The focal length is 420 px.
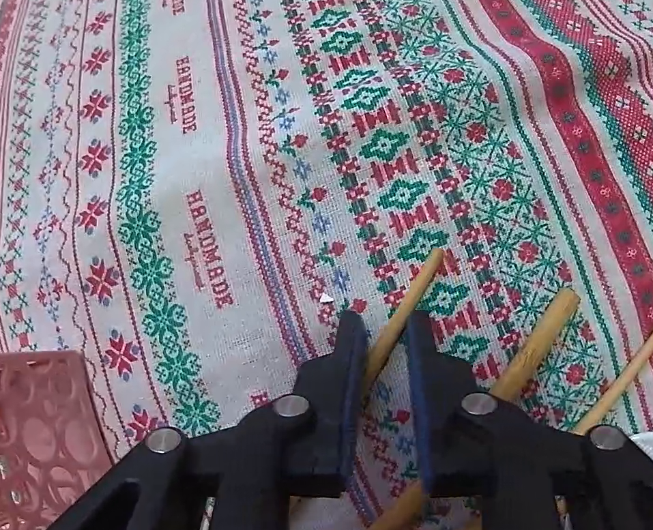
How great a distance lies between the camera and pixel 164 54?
16.4 centimetres

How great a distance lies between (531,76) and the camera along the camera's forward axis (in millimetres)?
123

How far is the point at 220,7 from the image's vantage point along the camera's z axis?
162 mm

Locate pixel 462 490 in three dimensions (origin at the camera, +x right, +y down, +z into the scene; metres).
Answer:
(0.024, 0.044, 0.068)

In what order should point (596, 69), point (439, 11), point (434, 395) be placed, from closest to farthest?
point (434, 395) → point (596, 69) → point (439, 11)

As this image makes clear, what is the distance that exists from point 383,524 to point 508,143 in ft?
0.448

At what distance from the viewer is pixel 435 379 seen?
0.092 metres

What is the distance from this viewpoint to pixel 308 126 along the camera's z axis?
13.6cm

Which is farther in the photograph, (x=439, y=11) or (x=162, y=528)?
(x=439, y=11)

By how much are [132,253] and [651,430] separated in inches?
7.99

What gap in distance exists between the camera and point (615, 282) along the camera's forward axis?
0.118m

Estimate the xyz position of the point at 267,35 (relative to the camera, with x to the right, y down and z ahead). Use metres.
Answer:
(-0.028, -0.095, 0.156)

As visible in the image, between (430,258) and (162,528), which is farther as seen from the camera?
(430,258)

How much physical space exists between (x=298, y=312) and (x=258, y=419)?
57 millimetres

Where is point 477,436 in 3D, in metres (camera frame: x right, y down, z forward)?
(0.028, 0.034, 0.073)

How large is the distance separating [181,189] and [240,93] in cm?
4.5

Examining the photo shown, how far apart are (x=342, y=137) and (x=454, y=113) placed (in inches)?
1.53

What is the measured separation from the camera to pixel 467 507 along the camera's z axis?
119 mm

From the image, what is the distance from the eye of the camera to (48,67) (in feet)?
0.590

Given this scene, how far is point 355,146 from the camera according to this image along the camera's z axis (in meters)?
0.135

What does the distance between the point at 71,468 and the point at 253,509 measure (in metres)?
0.105

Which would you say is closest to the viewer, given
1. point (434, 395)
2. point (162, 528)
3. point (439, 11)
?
point (162, 528)
